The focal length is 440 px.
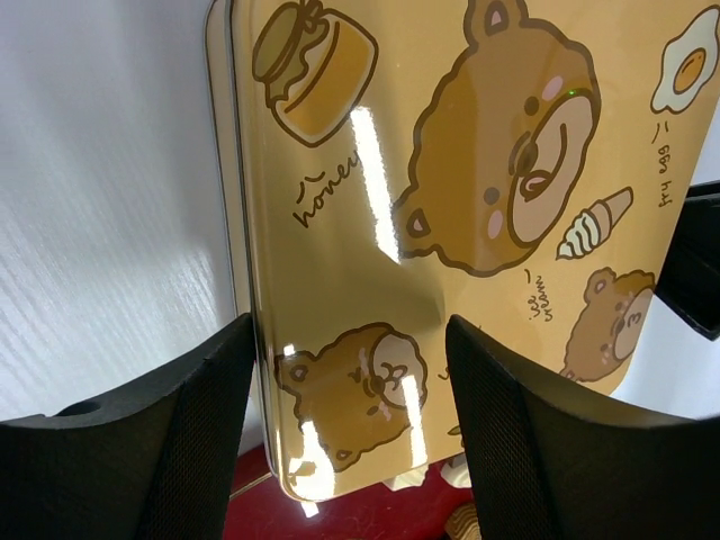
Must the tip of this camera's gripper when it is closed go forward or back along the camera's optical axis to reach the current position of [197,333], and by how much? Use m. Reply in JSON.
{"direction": "forward", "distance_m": 0.039}

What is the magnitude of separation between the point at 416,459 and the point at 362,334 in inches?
2.73

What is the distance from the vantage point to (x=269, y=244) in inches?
4.72

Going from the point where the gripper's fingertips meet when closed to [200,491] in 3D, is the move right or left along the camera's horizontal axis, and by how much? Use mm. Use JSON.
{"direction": "left", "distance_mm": 30}

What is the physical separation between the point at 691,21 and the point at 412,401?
6.29 inches

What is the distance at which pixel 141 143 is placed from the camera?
15.1 cm

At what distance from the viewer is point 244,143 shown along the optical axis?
110 millimetres

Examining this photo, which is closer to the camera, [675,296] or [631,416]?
[631,416]

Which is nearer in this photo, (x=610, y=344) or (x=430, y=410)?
(x=430, y=410)

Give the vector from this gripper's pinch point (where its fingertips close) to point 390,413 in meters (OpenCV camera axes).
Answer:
(0.014, 0.033, 0.011)

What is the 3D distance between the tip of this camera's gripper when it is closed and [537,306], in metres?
0.07

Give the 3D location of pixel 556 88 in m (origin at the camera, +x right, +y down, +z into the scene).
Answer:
(0.061, -0.057, 0.136)

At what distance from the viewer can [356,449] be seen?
0.16 metres

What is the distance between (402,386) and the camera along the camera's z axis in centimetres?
15.7

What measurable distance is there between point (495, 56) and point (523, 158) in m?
0.03

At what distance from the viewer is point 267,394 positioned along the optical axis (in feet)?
0.47

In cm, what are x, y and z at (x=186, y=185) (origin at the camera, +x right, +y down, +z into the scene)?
(-6.5, -3.2, 16.3)

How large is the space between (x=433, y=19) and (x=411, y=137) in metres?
0.03

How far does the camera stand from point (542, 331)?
17.6 cm

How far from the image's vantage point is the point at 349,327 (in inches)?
5.45

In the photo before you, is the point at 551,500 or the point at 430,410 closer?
the point at 551,500

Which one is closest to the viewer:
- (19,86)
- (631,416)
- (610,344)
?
(631,416)

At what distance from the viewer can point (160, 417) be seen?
0.07m

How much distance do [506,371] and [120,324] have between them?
0.488 feet

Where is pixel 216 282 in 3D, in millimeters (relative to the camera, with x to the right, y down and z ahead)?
(-60, 4, 183)

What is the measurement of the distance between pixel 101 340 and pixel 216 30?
4.81 inches

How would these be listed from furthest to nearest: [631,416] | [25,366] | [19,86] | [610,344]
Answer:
[610,344], [25,366], [19,86], [631,416]
